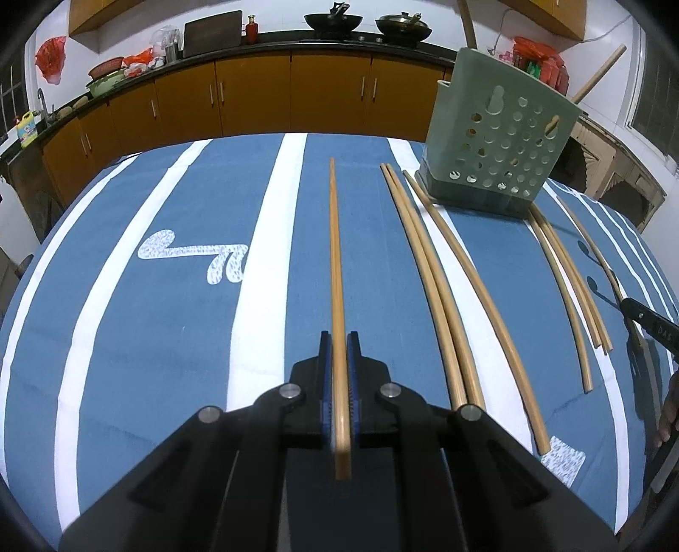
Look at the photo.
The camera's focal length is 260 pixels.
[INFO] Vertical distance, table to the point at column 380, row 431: 5.1 centimetres
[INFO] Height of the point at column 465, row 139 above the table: 6.8 centimetres
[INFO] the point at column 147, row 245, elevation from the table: 0.0 centimetres
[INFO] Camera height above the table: 12.5 centimetres
